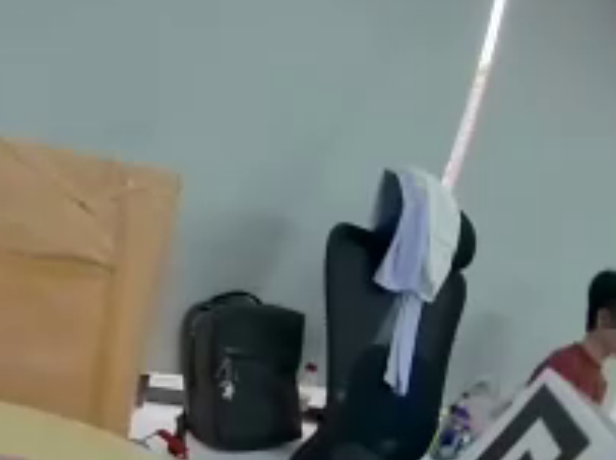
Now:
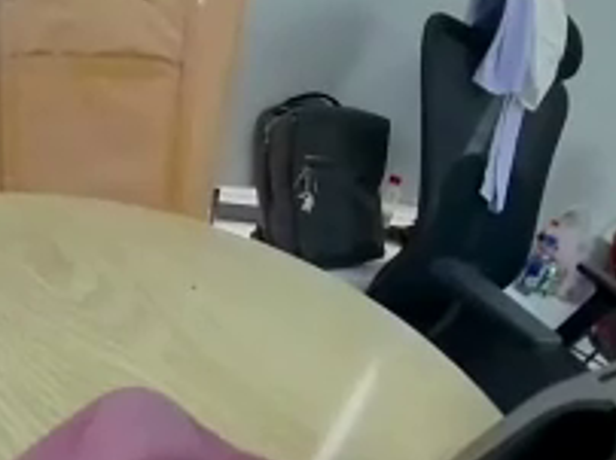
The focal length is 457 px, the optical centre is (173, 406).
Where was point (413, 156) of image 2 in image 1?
[322, 349]
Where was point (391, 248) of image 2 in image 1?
[309, 428]
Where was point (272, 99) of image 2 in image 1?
[199, 295]
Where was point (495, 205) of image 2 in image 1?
[399, 389]
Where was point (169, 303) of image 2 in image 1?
out of view
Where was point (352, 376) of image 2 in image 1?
out of view
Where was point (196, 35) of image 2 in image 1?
[127, 243]
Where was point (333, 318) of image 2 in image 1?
out of view
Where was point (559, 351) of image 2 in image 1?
out of view
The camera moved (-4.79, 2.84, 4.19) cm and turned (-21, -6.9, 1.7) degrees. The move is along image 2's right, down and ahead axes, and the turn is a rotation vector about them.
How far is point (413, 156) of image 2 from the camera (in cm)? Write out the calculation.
In image 1: (322, 349)
Lens distortion: too large to triangulate
Depth ~ 115.2 cm
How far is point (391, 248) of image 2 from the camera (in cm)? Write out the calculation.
In image 1: (309, 428)
Lens distortion: too large to triangulate
Depth ~ 123.7 cm
